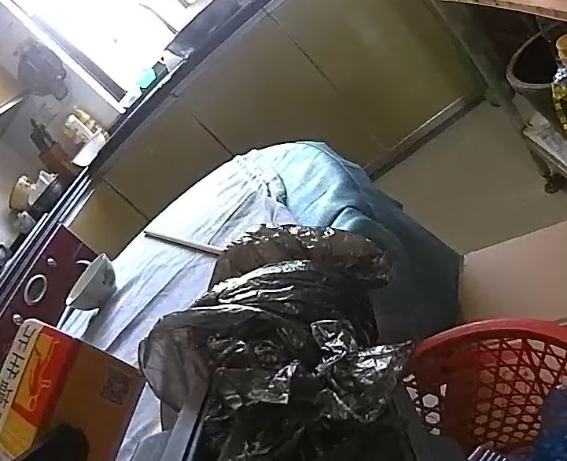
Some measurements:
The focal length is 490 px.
closer: the surface at <43, 455> or the surface at <407, 86> = the surface at <43, 455>
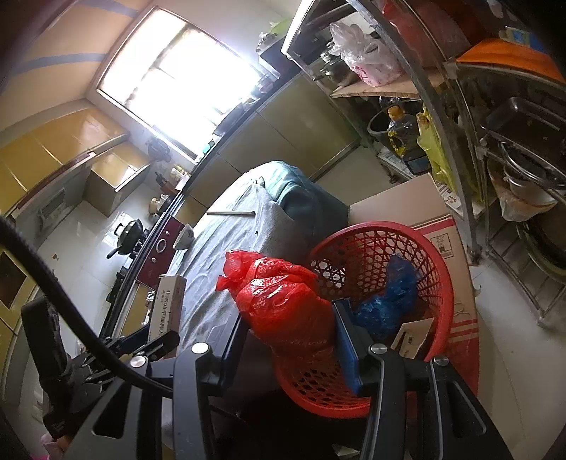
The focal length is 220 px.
closer: the surface at <369, 201> or the surface at <122, 124> = the surface at <369, 201>
